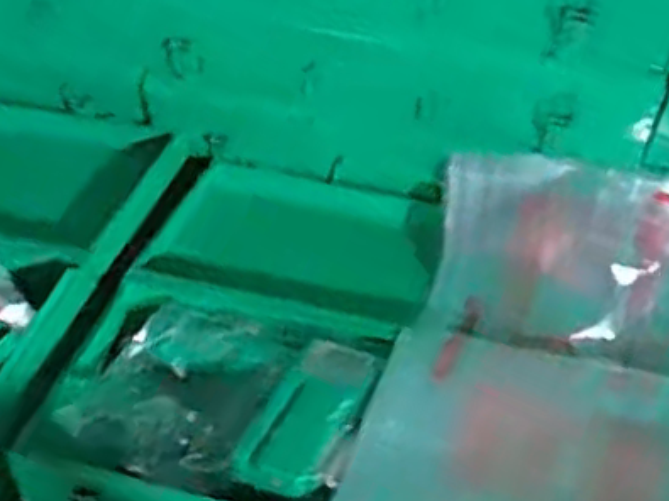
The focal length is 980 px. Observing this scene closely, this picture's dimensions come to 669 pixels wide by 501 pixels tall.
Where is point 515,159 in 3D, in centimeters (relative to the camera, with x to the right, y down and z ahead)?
(11.8, -5.8, 64.2)

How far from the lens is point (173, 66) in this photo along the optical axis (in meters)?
0.69

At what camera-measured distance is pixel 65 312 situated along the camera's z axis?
1.965ft

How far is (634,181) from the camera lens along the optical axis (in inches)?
24.68

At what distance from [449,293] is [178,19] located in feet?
0.84

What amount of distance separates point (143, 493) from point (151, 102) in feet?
0.99

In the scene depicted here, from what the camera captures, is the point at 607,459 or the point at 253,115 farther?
the point at 253,115

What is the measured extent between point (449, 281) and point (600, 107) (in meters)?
0.15

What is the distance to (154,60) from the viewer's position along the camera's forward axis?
69.2cm

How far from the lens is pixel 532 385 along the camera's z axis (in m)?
0.57

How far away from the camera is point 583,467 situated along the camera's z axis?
1.712 feet

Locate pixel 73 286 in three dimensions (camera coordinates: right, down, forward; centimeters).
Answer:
(-16.1, 2.3, 61.1)

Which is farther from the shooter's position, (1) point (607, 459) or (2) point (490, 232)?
(2) point (490, 232)

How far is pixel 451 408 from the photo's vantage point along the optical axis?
549 millimetres

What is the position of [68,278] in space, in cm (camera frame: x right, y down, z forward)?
(-16.2, 1.8, 60.6)

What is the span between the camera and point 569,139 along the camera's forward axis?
24.50 inches

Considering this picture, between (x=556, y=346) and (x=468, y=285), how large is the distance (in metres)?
0.08

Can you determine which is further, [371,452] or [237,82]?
[237,82]

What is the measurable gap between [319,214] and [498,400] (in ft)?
0.73

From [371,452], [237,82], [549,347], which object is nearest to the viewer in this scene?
[371,452]

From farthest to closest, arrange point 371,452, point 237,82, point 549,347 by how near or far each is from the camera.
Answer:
1. point 237,82
2. point 549,347
3. point 371,452

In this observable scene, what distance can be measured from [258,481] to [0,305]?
0.20 m

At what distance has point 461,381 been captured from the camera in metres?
0.56
